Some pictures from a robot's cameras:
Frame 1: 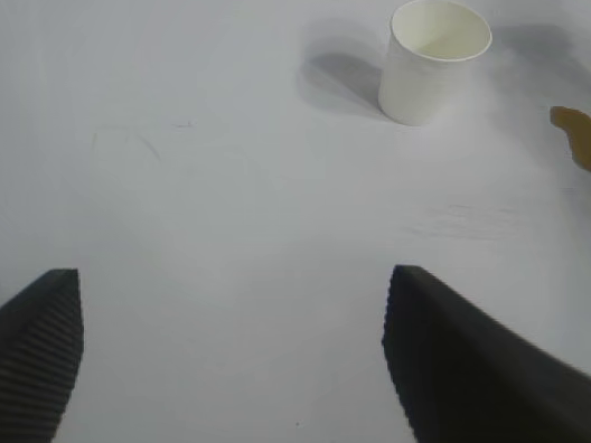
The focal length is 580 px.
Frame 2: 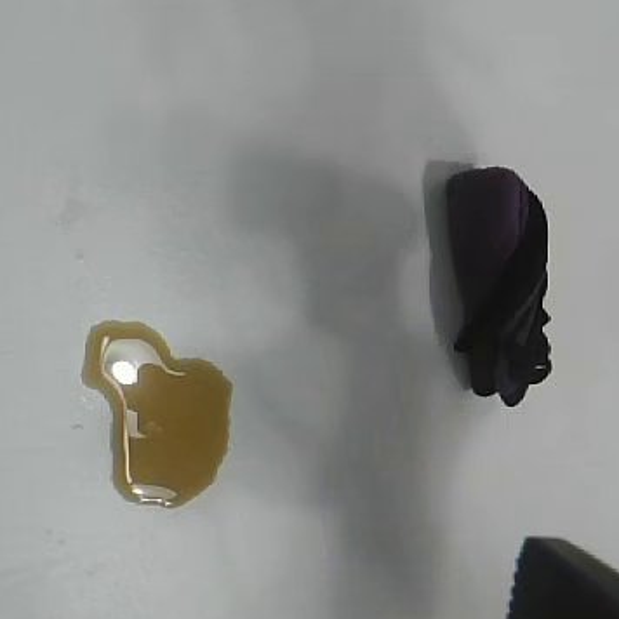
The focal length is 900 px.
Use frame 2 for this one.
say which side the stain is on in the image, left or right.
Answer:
Left.
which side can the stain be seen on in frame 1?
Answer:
Right.
